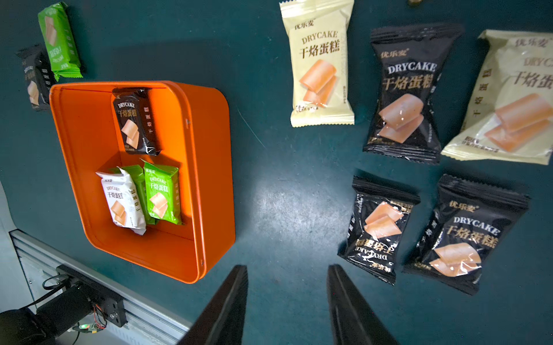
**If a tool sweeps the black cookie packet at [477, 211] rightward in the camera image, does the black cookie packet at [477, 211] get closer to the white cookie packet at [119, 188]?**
no

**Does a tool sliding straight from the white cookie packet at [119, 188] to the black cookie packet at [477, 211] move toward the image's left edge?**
no

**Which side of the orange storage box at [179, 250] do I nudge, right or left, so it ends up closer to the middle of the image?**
left

